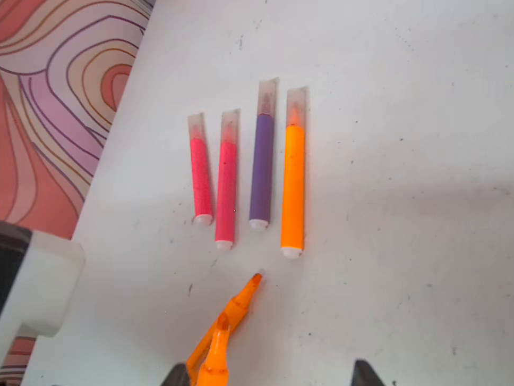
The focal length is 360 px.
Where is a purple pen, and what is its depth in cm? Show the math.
Position in the image: (268, 86)
Edges: (258, 230), (269, 80)
Size in pixels = sqrt((269 - 258)^2 + (230 - 80)^2) = 150 px
Physical size: about 13.5 cm
Distance = focal length * physical size / size in pixels = 360 * 13.5 / 150 = 32.4 cm
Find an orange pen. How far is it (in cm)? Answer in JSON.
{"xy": [292, 212], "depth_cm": 25.6}
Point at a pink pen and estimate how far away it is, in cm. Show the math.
Position in the image: (229, 119)
Edges: (224, 249), (231, 111)
Size in pixels = sqrt((231 - 224)^2 + (249 - 111)^2) = 138 px
Physical size: about 13.2 cm
Distance = focal length * physical size / size in pixels = 360 * 13.2 / 138 = 34.4 cm
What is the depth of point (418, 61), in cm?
24.3
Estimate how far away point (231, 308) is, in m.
0.262
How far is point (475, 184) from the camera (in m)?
0.192
